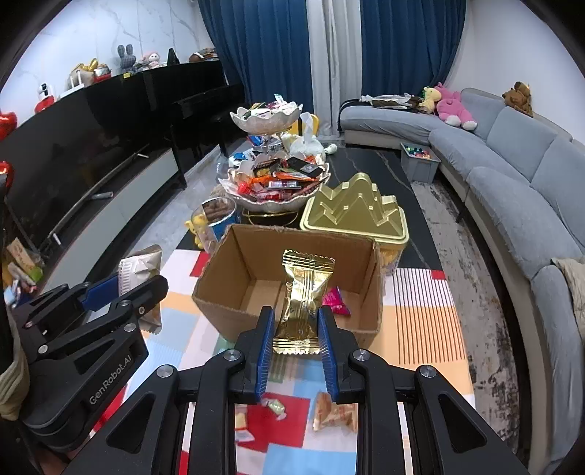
the point at [312, 302] distance from viewpoint = 5 inches
viewer distance to the point at [313, 362] = 13 inches
farther of the point at [468, 296] and the point at [350, 128] = the point at [350, 128]
the point at [409, 101] distance to camera = 62 inches
depth to the point at [245, 164] = 25 inches
